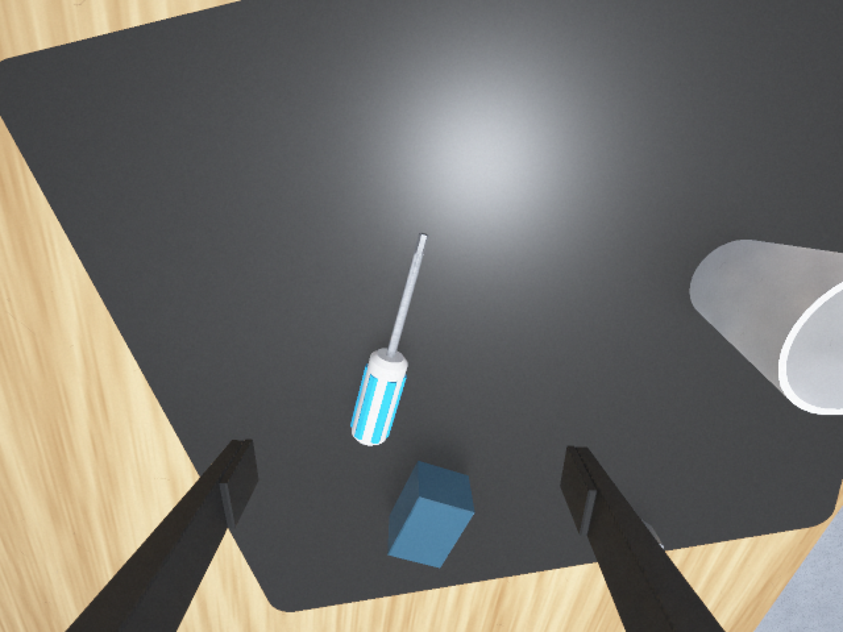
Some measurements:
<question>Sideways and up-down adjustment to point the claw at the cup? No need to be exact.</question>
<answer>15 centimeters to the right / 3 centimeters up</answer>
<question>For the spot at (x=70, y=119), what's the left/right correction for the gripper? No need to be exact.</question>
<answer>16 centimeters to the left</answer>
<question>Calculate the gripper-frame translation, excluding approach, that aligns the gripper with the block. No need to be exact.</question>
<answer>1 centimeter to the right / 11 centimeters down</answer>
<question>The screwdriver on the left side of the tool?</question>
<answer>yes</answer>
